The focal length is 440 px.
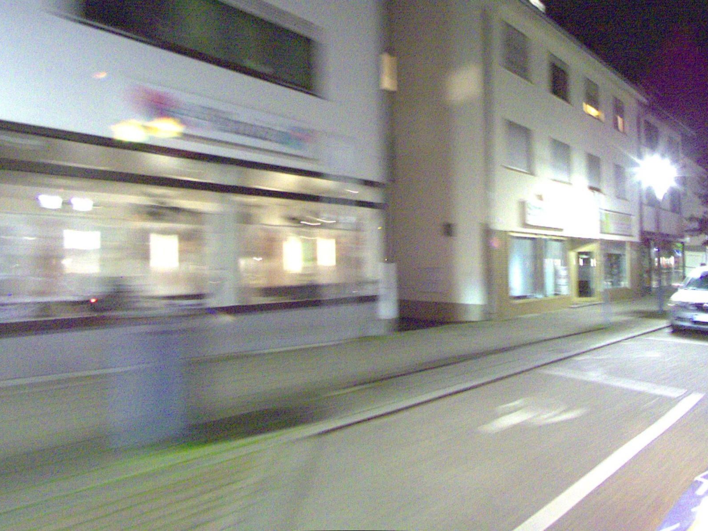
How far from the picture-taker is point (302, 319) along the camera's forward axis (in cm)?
798

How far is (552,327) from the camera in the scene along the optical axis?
398 inches

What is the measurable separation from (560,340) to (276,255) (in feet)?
18.4

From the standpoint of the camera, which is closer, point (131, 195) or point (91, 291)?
point (91, 291)

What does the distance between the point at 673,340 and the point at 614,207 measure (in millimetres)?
11236

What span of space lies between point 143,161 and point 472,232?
27.4 ft

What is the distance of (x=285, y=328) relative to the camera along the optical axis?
7.74 m

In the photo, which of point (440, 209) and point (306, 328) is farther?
point (440, 209)

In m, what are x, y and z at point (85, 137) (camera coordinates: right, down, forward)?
(-3.50, -1.61, 5.75)

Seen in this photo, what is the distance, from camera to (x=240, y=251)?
23.8 feet

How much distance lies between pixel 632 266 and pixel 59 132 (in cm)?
2123

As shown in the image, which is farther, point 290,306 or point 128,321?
point 290,306

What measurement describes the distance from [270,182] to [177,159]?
7.40 ft

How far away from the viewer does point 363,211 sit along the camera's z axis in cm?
962

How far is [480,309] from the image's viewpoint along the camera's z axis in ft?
38.9

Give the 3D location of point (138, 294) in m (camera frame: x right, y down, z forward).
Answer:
(-3.12, 0.40, 6.40)

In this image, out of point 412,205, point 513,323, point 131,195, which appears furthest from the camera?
point 412,205

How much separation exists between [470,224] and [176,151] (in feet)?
26.6

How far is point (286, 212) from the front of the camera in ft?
39.6

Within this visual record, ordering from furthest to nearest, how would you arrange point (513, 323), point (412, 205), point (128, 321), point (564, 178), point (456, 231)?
point (564, 178)
point (412, 205)
point (456, 231)
point (513, 323)
point (128, 321)

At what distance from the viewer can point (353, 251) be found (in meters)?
9.36

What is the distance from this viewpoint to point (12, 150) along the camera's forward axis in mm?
6257

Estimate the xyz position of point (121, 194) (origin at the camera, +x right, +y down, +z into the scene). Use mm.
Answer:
(-5251, -1546, 9935)
